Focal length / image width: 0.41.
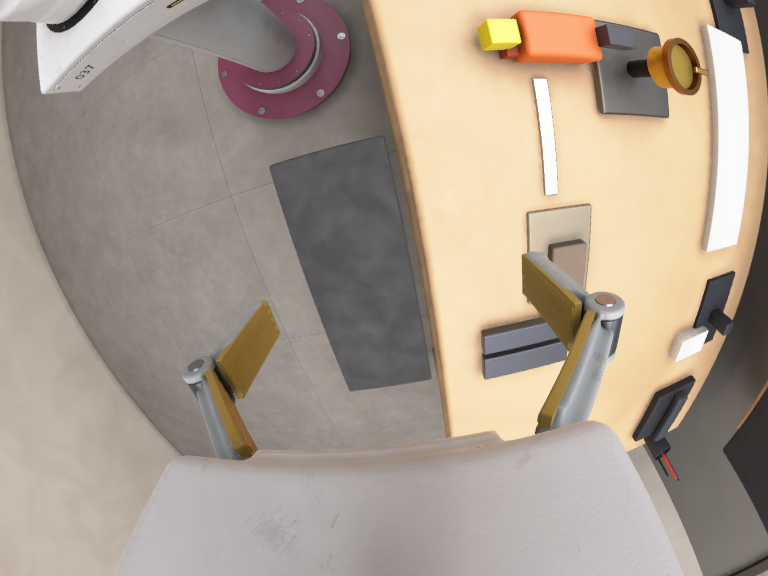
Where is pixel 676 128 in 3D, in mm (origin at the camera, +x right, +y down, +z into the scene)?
(476, -260, 308)

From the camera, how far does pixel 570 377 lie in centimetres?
7.6

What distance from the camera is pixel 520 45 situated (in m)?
0.26

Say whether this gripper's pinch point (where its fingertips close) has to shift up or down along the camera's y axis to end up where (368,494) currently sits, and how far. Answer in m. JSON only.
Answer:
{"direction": "down", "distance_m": 0.028}

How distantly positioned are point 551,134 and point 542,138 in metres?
0.01

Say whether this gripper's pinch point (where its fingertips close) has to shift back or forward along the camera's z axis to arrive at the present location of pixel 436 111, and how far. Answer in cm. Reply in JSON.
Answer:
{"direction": "forward", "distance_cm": 16.3}

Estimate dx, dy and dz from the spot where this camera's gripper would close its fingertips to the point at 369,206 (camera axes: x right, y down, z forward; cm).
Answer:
(-2.3, -10.7, 21.6)

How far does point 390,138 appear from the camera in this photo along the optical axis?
1.02m

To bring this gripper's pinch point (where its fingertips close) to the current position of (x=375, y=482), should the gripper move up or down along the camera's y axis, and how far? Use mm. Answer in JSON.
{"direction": "down", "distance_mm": 27}

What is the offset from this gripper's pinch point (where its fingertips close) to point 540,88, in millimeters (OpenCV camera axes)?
(191, -255, 135)

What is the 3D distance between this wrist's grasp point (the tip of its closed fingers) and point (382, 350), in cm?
34.1

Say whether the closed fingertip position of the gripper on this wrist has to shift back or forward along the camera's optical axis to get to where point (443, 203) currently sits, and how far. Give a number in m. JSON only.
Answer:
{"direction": "forward", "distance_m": 0.220}

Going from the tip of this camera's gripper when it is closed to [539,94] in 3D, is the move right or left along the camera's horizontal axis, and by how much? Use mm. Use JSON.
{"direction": "right", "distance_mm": 190}

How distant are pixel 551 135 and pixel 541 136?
1.5 centimetres

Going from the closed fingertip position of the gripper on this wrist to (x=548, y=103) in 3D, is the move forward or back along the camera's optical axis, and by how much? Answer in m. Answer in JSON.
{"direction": "forward", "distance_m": 0.144}

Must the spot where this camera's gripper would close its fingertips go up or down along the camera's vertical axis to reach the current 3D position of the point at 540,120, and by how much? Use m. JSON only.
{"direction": "up", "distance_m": 0.217}

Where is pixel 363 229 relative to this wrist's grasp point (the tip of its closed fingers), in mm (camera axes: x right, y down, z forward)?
(-32, -80, 230)

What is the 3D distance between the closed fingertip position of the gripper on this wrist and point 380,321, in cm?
30.3

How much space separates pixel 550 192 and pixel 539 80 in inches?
5.97

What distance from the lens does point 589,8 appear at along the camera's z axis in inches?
9.53
